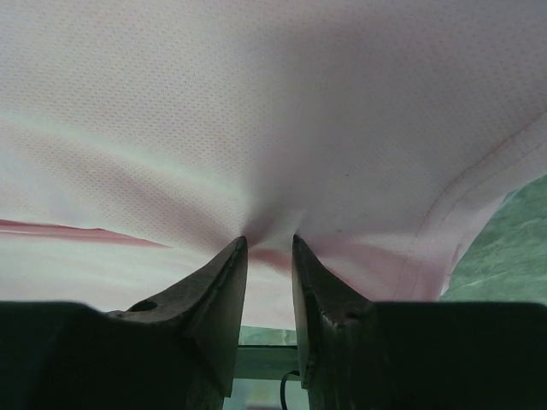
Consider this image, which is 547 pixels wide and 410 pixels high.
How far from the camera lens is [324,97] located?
0.10m

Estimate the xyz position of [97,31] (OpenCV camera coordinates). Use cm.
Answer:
(-5.0, -4.7, 9.1)

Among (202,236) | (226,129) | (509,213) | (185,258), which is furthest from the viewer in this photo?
(185,258)

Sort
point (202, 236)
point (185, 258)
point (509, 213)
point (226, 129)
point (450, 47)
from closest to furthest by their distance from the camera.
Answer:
1. point (450, 47)
2. point (226, 129)
3. point (509, 213)
4. point (202, 236)
5. point (185, 258)

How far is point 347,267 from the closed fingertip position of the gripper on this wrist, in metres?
0.04

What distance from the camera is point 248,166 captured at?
0.399 feet

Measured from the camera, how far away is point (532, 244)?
14.7cm

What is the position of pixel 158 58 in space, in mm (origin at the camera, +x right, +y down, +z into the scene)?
(-34, -41, 94)

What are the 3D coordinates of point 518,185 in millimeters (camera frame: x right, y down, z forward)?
(82, -6, 114)

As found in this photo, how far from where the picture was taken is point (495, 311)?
34 mm

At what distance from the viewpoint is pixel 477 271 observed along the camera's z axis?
0.17 metres

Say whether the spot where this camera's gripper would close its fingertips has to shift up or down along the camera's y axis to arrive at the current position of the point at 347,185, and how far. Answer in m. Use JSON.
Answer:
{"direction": "up", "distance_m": 0.025}

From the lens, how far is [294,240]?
0.460ft

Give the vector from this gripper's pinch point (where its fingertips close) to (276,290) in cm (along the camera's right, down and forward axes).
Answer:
(0.3, 3.1, 4.2)

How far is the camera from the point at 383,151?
11.3cm

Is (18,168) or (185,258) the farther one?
(185,258)

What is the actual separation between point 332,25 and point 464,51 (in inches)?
1.40

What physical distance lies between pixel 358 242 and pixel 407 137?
0.06 metres

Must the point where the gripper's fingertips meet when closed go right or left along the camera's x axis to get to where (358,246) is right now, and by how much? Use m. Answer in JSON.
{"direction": "right", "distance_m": 0.040}

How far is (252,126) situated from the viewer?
0.11 meters

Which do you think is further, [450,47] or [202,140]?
[202,140]

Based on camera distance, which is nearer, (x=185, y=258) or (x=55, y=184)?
(x=55, y=184)

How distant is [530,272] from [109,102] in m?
0.20

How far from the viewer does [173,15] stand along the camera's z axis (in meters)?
0.08

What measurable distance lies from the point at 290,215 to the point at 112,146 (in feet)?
0.24

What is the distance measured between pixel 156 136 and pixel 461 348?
10.8 cm

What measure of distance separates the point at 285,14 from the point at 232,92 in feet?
0.09
